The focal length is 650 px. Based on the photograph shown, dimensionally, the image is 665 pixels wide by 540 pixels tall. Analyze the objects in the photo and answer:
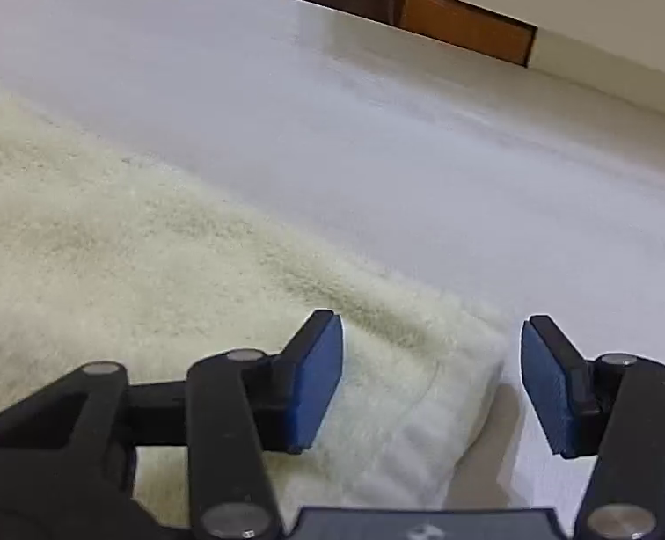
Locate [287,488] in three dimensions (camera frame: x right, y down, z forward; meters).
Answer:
(-0.011, 0.047, 0.134)

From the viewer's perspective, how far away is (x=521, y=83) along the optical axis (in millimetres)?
291

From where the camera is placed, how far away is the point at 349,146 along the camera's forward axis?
241mm

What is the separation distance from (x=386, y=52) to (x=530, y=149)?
0.301 feet

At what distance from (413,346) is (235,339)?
0.151 feet

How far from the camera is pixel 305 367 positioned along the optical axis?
0.112 meters

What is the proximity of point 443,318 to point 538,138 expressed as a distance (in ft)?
0.400

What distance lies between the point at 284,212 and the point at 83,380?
0.121 m

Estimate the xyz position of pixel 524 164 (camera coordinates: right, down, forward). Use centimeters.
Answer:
(7.4, -4.0, 24.2)

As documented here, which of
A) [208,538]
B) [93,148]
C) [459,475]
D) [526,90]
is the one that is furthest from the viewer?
[526,90]

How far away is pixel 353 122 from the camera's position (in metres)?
0.254

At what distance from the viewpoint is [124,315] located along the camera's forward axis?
0.171 metres

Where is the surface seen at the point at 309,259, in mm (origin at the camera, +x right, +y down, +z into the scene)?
(-7, -3, 188)

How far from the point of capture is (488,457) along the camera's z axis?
0.152 metres

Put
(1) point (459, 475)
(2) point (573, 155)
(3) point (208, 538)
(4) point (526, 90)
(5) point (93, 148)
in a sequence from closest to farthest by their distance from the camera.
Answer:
(3) point (208, 538), (1) point (459, 475), (5) point (93, 148), (2) point (573, 155), (4) point (526, 90)

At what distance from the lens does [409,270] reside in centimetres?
19.6

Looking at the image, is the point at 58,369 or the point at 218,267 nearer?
the point at 58,369

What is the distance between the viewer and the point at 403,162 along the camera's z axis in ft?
0.776

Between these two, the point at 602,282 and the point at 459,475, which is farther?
the point at 602,282

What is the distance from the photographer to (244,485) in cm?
6.7

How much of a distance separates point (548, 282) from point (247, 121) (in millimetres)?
127

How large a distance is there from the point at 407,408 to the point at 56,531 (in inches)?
4.36
